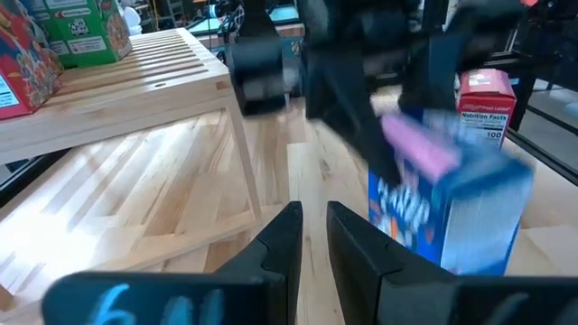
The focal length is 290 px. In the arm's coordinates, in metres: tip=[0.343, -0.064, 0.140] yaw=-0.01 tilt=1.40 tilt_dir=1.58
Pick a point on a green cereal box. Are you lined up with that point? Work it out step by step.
Green cereal box: pixel (88, 21)
Spot straight below the gripper: below the picture
Error right in the picture ≈ -0.214 m
Error up in the picture ≈ 0.250 m
Picture right, in the arm's axes = (cos(yaw), sin(yaw)) = (cos(-0.01), sin(-0.01)) = (1.000, -0.010)
Picture up, in the arm's axes = (-sin(yaw), cos(yaw)) = (0.010, 1.000)
Move = error right × picture right + error up × picture up = -0.214 × (1.000, -0.010) + 0.250 × (0.010, 1.000) = (-0.211, 0.252) m
Target = tip + move = (0.343, -0.064) + (-0.211, 0.252) = (0.132, 0.188) m
Distance to move = √((-0.211)² + 0.252²) = 0.329 m
Lined up (within 0.02 m)? 0.329 ≥ 0.02, so no
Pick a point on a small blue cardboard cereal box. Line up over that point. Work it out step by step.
Small blue cardboard cereal box: pixel (450, 215)
Spot straight below the gripper: below the picture
Error right in the picture ≈ 0.050 m
Error up in the picture ≈ 0.000 m
Picture right, in the arm's axes = (cos(yaw), sin(yaw)) = (cos(-0.01), sin(-0.01)) = (1.000, -0.010)
Picture up, in the arm's axes = (-sin(yaw), cos(yaw)) = (0.010, 1.000)
Move = error right × picture right + error up × picture up = 0.050 × (1.000, -0.010) + 0.000 × (0.010, 1.000) = (0.050, -0.001) m
Target = tip + move = (0.343, -0.064) + (0.050, -0.001) = (0.393, -0.065) m
Distance to move = √(0.050² + (-0.001)²) = 0.050 m
Already lined up (within 0.02 m)? 0.050 ≥ 0.02, so no
